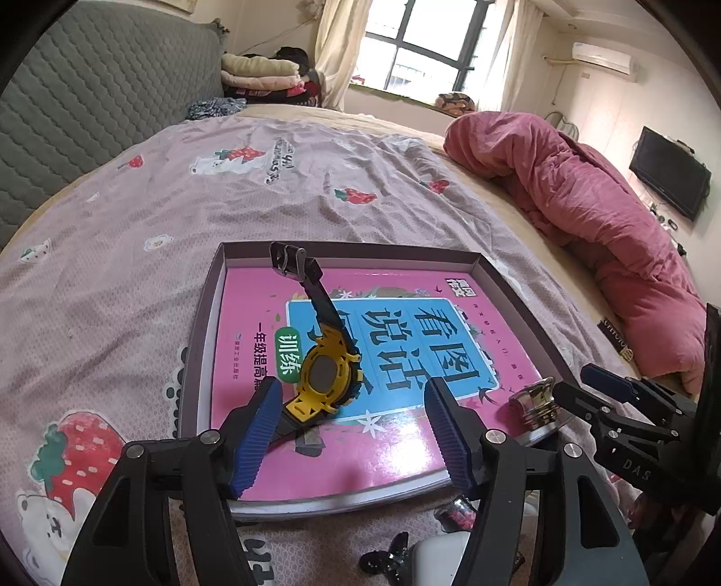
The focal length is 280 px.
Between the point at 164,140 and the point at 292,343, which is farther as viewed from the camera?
the point at 164,140

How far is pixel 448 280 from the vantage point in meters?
0.314

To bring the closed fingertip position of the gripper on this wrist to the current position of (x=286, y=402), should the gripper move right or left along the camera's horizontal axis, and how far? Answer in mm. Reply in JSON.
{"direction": "left", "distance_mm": 44}

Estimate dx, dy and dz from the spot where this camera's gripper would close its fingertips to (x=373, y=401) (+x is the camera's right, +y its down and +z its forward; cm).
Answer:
(1.3, 2.9, 5.4)

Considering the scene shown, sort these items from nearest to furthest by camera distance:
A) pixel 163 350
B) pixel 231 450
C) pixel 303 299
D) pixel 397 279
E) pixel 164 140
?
pixel 231 450
pixel 163 350
pixel 303 299
pixel 397 279
pixel 164 140

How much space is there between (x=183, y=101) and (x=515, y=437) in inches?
55.32

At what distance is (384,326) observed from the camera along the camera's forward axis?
0.783 ft

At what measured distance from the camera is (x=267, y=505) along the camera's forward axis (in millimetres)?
113

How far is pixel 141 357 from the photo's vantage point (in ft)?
0.528

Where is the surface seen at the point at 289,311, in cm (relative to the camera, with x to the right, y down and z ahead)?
(-5.6, 0.2, 23.0)

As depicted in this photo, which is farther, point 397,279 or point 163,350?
point 397,279

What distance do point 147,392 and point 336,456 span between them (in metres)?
0.138

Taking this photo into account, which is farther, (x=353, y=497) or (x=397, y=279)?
(x=397, y=279)

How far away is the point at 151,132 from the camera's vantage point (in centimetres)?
60.5

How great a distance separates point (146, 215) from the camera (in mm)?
279

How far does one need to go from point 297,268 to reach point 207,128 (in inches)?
30.76

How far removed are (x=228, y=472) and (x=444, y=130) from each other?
10.653 feet

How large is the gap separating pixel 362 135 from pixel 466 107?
8.162 feet

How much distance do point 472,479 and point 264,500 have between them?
0.389 feet

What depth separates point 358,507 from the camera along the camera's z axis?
10.9cm

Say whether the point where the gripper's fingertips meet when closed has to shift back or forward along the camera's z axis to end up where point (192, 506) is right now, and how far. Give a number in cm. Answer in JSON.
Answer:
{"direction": "back", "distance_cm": 8.7}

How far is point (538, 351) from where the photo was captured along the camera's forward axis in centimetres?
23.7

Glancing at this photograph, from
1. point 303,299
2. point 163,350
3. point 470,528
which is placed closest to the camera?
point 470,528

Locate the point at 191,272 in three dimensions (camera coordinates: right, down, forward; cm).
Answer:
(-16.0, -3.6, 23.6)

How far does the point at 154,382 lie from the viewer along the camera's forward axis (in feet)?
0.507

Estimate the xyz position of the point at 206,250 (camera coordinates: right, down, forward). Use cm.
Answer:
(-16.1, -6.3, 26.4)

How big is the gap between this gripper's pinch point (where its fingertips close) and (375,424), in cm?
6.0
